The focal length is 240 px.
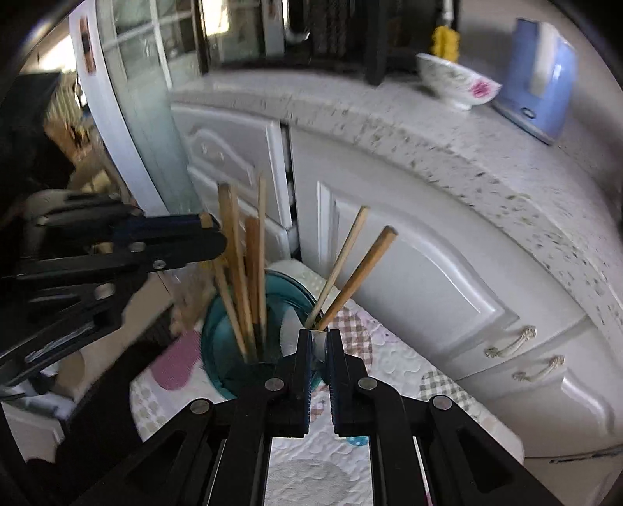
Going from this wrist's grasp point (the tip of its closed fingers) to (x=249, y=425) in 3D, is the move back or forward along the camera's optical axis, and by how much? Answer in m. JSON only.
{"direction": "back", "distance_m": 0.070}

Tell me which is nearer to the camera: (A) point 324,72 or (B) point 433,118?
(B) point 433,118

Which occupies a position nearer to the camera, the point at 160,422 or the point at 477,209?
the point at 477,209

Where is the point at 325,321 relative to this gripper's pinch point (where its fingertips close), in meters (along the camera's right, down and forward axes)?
(0.008, -0.001, 0.060)

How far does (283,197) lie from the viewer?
1.275 ft

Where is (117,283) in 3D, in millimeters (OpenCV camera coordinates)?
(-74, 3, 68)

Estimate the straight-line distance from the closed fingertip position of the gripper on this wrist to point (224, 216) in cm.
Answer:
12.1

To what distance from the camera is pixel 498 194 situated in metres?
0.138

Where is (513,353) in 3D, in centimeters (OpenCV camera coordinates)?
(27.8, 10.7, 23.5)

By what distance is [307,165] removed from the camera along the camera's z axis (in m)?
0.315

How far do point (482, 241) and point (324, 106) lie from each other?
8.18 inches

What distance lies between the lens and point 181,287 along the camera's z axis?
0.655 metres

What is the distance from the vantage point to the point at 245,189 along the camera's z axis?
455 millimetres

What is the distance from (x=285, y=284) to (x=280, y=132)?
0.220 m

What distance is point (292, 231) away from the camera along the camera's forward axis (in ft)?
1.532

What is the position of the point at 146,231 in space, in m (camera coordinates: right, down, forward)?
(-0.080, -0.021, 0.093)

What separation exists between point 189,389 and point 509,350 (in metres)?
0.443

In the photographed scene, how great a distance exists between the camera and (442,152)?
0.154 metres

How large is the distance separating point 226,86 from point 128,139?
15.86 inches

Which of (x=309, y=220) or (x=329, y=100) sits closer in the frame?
(x=329, y=100)

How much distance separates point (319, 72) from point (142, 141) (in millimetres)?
542

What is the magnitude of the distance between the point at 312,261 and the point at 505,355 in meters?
0.394

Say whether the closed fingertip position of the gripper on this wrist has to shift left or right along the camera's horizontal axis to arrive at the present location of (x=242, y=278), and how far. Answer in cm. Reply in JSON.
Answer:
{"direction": "left", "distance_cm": 6.5}

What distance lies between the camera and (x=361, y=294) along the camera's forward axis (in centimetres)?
44.0

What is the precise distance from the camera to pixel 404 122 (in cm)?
16.8

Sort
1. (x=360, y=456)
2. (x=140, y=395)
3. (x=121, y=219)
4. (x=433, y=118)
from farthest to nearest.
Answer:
(x=140, y=395) → (x=360, y=456) → (x=433, y=118) → (x=121, y=219)

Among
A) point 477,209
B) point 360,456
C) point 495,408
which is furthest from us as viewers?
point 495,408
